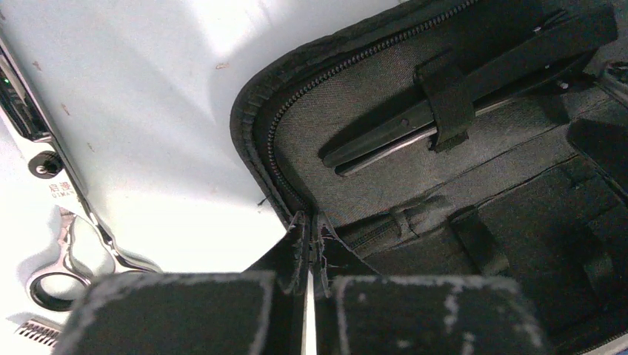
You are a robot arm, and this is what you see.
camera range to pixel [92, 196] - 12.8 cm
depth at pixel [374, 154] - 13.8 cm
depth gap pixel [307, 142] vs pixel [229, 15] - 2.4 cm
nearest pick (pixel [54, 67], pixel [390, 248]) - Pixel [54, 67]
pixel [33, 171] distance from viewpoint - 11.1 cm
